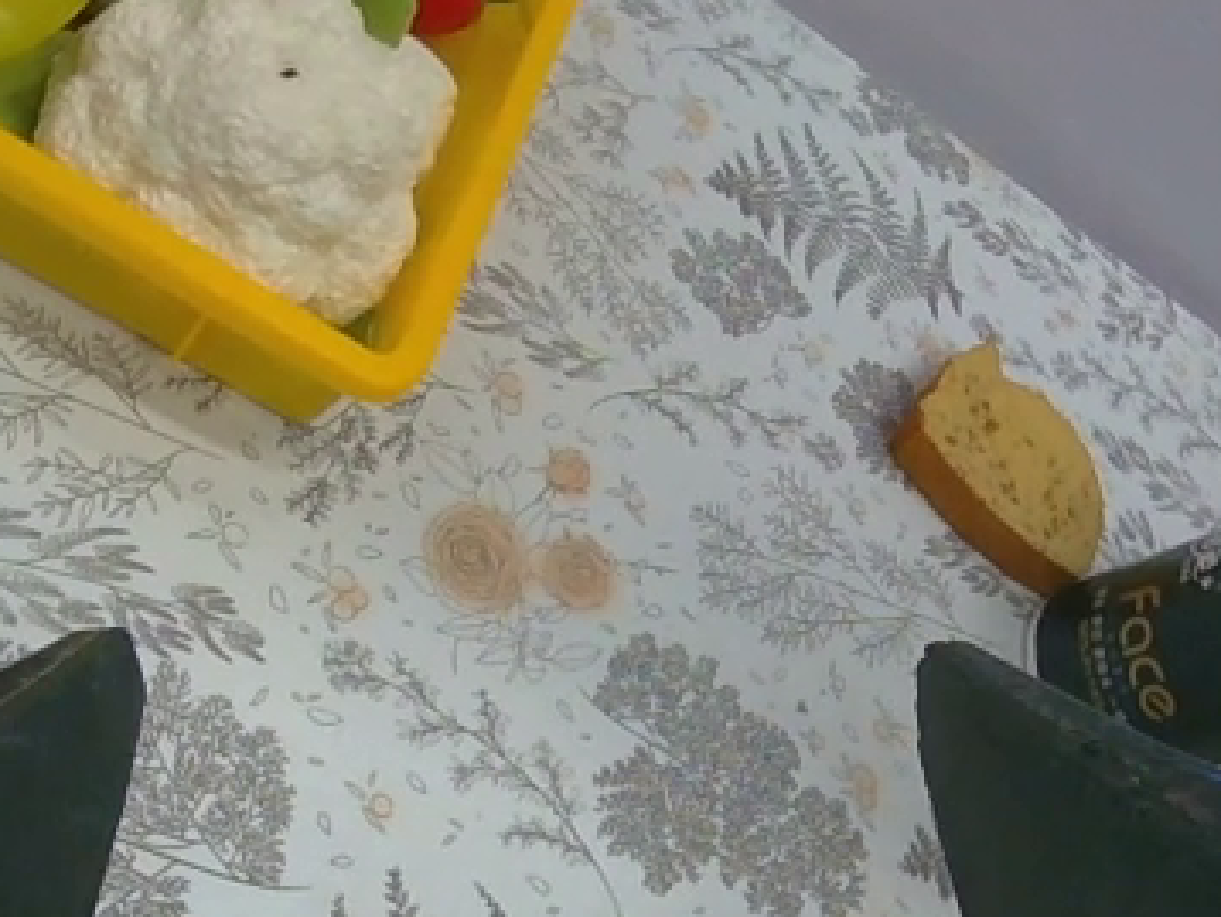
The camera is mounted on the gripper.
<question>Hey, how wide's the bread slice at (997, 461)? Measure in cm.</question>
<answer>11</answer>
